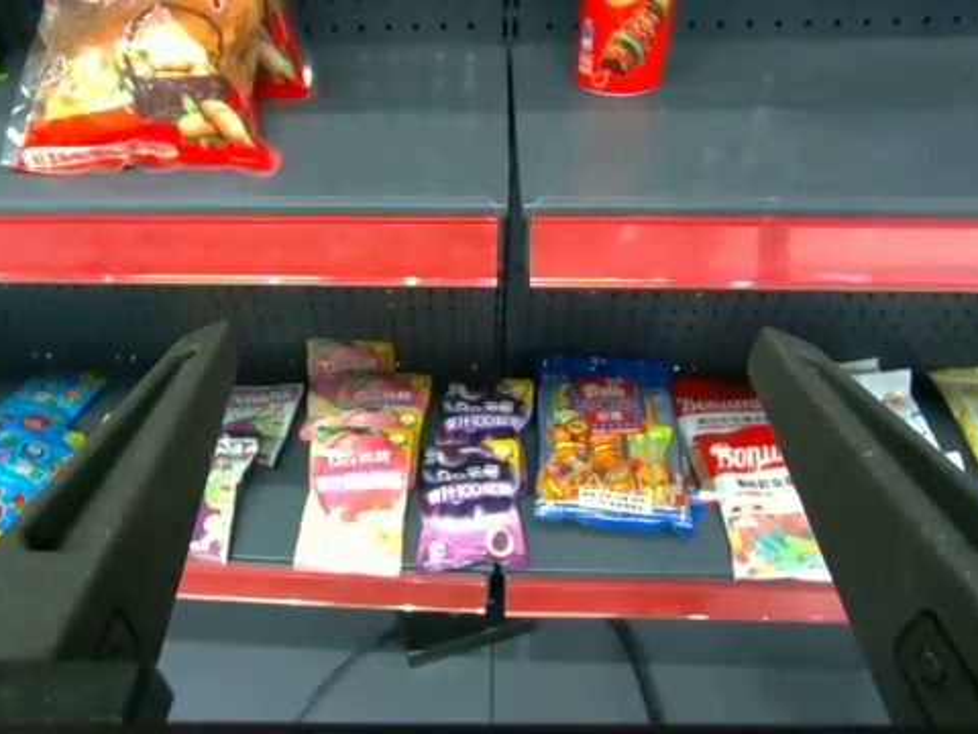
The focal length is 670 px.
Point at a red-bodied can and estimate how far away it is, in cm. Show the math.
Pixel: (618, 39)
Opposite edges: (579, 47), (667, 47)
Apparent size = 667 - 579 = 88 px
Real size: about 6.1 cm
Depth = focal length * real size / apparent size = 670 * 6.1 / 88 = 46.4 cm
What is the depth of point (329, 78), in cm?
53.0
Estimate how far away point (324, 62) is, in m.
0.556
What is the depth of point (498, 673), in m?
0.917
